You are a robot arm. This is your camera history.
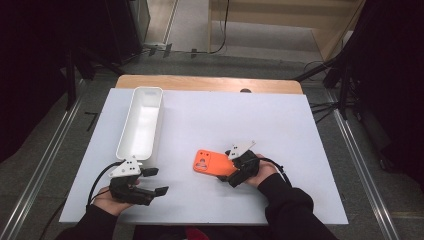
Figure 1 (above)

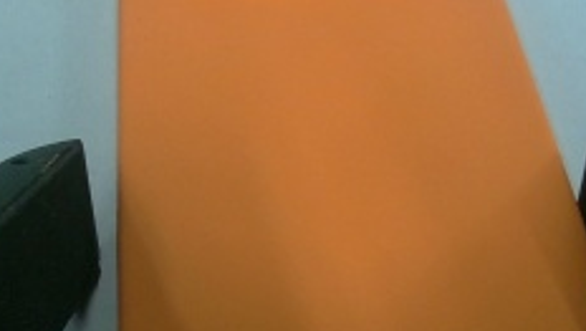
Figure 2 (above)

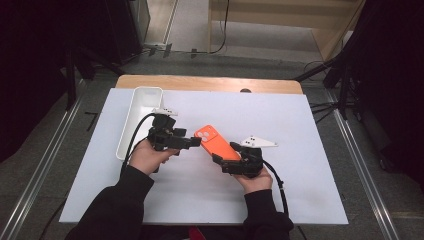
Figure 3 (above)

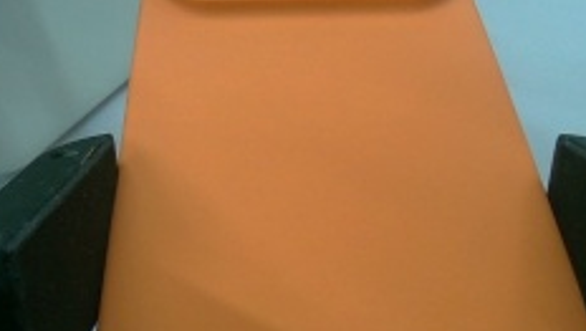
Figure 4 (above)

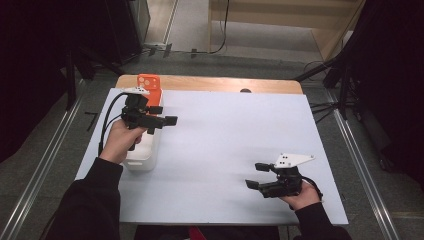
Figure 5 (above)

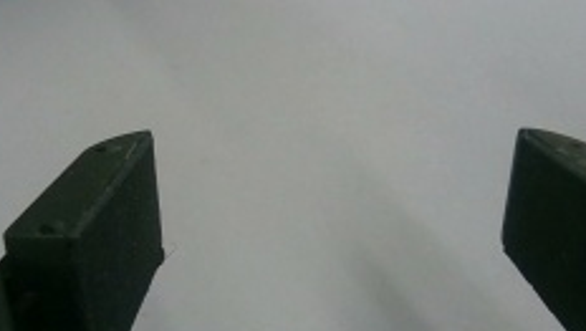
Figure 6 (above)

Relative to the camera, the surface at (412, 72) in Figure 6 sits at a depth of 8.3 in.
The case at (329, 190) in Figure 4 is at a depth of 3.4 in.
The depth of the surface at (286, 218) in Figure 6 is 7.3 in.
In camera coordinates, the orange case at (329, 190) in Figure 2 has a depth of 3.4 in.
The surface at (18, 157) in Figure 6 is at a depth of 9.3 in.
